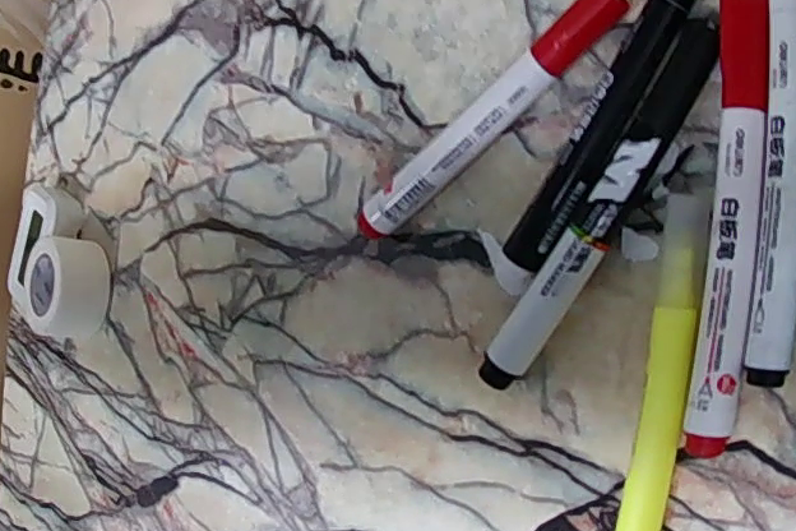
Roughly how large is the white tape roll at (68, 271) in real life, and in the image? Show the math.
Actual span ≈ 6.6 cm
Opposite edges: (61, 338), (75, 239)
Span in the image = √((75 − 61)² + (338 − 239)²) = 100 px
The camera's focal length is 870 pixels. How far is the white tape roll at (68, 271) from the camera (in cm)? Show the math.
Distance = focal length × actual span ÷ span in the image = 870 × 6.6 ÷ 100 = 57.4 cm
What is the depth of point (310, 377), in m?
0.387
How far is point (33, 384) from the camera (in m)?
0.625
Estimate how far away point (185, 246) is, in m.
0.484
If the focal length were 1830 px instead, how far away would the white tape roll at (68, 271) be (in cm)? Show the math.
Distance = focal length × actual span ÷ span in the image = 1830 × 6.6 ÷ 100 = 120.8 cm
